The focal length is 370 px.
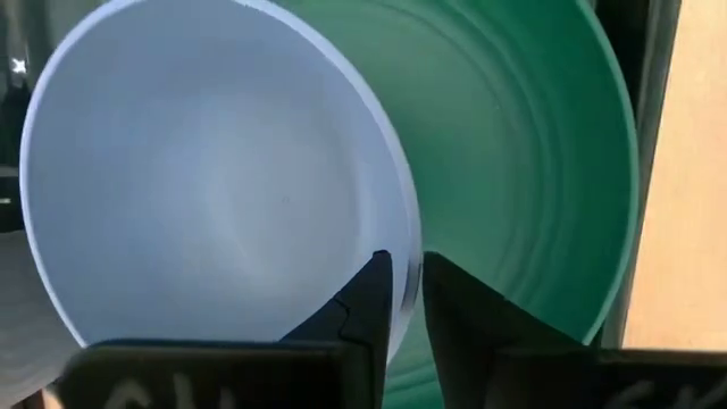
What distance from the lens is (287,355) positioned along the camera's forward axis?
0.035 m

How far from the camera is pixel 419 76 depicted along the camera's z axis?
6.78 inches

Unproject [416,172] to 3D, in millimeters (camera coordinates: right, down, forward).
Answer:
(24, -17, 178)

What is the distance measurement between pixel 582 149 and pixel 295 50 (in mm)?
119

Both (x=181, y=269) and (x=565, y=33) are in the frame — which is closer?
(x=565, y=33)

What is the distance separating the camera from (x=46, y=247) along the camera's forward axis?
0.136 meters

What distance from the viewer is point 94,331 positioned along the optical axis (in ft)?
0.464

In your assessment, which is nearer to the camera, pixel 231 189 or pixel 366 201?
pixel 366 201

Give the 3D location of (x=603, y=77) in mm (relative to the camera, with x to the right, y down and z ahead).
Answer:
(89, -49, 137)

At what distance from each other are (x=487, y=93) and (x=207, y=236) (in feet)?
0.480

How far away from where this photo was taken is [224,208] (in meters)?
0.176

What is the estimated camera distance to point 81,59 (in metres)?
0.124

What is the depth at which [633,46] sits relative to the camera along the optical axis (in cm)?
15.1

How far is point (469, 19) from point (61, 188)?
182 mm

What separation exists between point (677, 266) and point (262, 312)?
187mm

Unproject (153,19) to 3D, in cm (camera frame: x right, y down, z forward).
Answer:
(-7.0, -6.2, 12.0)

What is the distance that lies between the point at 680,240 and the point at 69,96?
0.254 metres

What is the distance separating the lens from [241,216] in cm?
17.7

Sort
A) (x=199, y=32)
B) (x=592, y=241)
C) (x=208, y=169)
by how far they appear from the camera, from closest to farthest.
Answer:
(x=199, y=32) → (x=592, y=241) → (x=208, y=169)

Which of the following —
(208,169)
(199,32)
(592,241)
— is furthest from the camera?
(208,169)

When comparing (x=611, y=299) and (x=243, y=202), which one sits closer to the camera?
(x=611, y=299)

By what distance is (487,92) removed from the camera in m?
0.165
